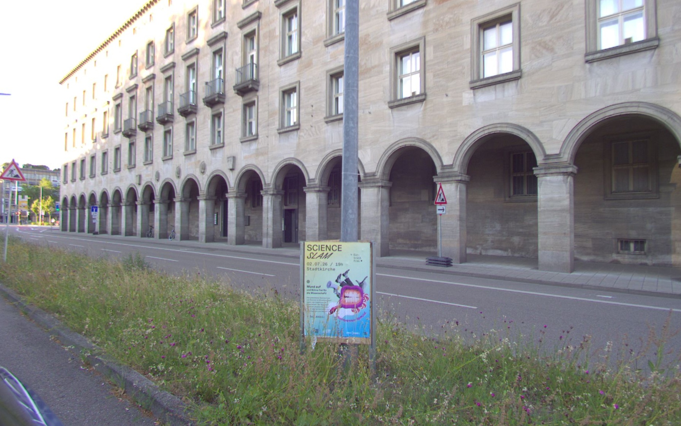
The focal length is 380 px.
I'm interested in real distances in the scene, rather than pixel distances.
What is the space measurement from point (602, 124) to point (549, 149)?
67.1 inches

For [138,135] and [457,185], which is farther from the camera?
[138,135]

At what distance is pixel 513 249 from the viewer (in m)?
16.5

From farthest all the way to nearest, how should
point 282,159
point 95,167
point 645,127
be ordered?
point 95,167 → point 282,159 → point 645,127

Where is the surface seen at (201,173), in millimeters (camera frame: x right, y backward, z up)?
(-9939, -26719, 2703)

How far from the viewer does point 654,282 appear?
10600mm

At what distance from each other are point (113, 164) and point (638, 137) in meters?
41.6

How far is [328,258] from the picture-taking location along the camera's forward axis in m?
16.8

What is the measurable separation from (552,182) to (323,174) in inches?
407

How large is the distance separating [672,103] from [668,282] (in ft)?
15.6

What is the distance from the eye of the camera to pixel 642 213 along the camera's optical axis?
1380 cm

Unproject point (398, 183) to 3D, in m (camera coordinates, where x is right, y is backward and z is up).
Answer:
(3.06, -20.25, 1.51)

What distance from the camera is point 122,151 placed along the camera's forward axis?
36.4 meters

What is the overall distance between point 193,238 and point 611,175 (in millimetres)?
30733

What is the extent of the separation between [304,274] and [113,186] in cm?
3393

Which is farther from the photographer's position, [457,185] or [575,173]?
[457,185]

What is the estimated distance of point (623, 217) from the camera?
46.4 ft

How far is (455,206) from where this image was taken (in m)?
14.6

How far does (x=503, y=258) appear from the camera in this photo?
16237 millimetres

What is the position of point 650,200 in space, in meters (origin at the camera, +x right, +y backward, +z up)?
(10.91, -13.69, 0.42)

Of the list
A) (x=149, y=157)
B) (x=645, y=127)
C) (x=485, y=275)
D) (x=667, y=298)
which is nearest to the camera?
(x=667, y=298)

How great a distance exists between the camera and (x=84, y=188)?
4368 centimetres
